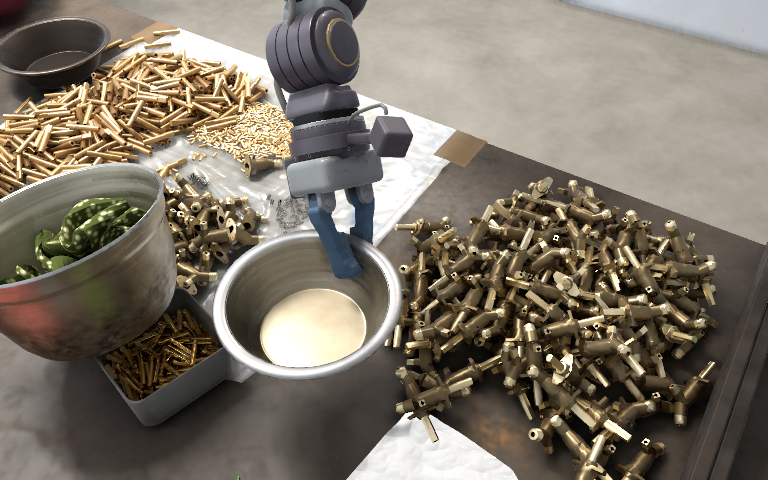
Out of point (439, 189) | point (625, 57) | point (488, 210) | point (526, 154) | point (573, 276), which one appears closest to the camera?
point (573, 276)

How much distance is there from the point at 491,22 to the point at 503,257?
2.176 meters

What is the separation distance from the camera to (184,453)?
575mm

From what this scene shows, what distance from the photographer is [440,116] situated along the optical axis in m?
2.198

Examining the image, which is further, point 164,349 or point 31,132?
point 31,132

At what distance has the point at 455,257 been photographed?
0.691 m

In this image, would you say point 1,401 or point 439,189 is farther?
point 439,189

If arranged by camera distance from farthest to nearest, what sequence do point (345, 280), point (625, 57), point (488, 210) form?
point (625, 57) > point (488, 210) > point (345, 280)

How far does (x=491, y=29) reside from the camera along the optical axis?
2587mm

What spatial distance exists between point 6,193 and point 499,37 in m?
2.078

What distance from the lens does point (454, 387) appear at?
0.582 meters

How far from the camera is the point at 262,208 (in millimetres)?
781

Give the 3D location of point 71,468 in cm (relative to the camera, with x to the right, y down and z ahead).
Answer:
(-26.1, 19.1, 56.7)

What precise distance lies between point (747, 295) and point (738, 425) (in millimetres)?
196

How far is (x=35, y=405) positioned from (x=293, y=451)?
241 mm

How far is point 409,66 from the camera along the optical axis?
94.93 inches

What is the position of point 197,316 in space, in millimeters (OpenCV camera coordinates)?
(-177, 72, 642)

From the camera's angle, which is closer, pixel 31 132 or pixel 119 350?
pixel 119 350

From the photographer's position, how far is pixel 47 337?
532mm

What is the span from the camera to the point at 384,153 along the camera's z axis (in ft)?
1.632

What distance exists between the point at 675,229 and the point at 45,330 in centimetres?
56.8

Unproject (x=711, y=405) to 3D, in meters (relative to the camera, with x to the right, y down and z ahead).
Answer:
(0.274, 0.139, 0.567)

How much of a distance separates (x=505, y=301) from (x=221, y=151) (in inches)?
16.84
